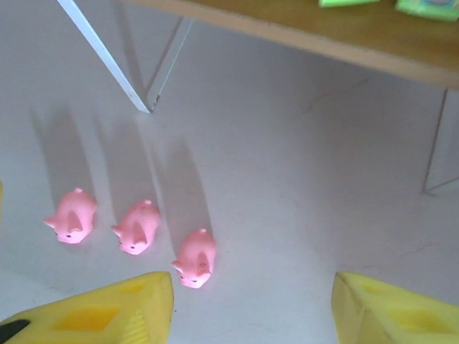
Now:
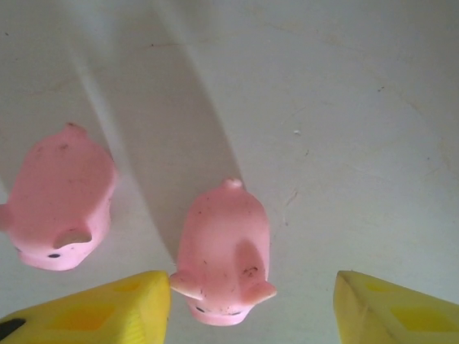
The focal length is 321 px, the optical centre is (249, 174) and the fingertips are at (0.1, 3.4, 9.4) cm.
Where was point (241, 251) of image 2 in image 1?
[200, 256]
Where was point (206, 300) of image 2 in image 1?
[183, 272]
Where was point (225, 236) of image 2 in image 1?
[195, 249]
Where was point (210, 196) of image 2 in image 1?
[192, 233]
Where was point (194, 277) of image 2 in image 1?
[180, 263]
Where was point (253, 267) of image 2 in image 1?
[204, 263]
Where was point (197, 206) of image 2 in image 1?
[186, 236]
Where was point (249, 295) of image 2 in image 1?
[199, 273]
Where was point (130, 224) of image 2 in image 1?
[162, 240]
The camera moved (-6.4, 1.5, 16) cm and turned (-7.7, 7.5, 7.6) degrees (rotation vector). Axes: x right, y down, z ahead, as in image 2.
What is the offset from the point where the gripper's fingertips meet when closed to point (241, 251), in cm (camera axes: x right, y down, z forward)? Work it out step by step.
Match in image 1: (200, 256)
Lens distortion: small
Without the rotation = (200, 256) rotated by (7.7, -7.5, -7.6) degrees = (166, 221)
Parallax in x = 166 − 241 = -75 px
Pixels from centre = 166 − 249 = -83 px
Depth = (focal length × move right − pixels from centre × move ahead) ÷ parallax = (321 × (-6.4) − (-83) × 16) ÷ (-75) = (-2054.4 − (-1328)) ÷ (-75) = -726.4 ÷ (-75) = 9.7 cm
Right of the camera = (x − centre x) × depth ÷ focal length = (241 − 249) × 9.7 ÷ 321 = -0.2 cm
Down from the camera = (y − centre y) × depth ÷ focal length = (251 − 174) × 9.7 ÷ 321 = 2.3 cm
From the fingertips = (right, down, depth) − fingertips = (-0.2, 2.3, 9.7) − (0.1, 3.4, 9.4) = (-0.3, -1.1, 0.3) cm
Between the fingers? maybe
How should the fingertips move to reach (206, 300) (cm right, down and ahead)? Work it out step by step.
Match in image 1: (183, 272)
Lens distortion: small
Without the rotation = (183, 272) rotated by (7.7, -7.5, -7.6) degrees = (152, 239)
Parallax in y = 239 − 300 = -61 px
Pixels from centre = 239 − 174 = 65 px
Depth = (focal length × move down − pixels from centre × move ahead) ÷ parallax = (321 × 1.5 − 65 × 16) ÷ (-61) = (481.5 − 1040) ÷ (-61) = -558.5 ÷ (-61) = 9.2 cm
Right of the camera = (x − centre x) × depth ÷ focal length = (206 − 249) × 9.2 ÷ 321 = -1.2 cm
Down from the camera = (y − centre y) × depth ÷ focal length = (300 − 174) × 9.2 ÷ 321 = 3.6 cm
From the fingertips = (right, down, depth) − fingertips = (-1.2, 3.6, 9.2) − (0.1, 3.4, 9.4) = (-1.3, 0.2, -0.2) cm
Between the fingers? yes
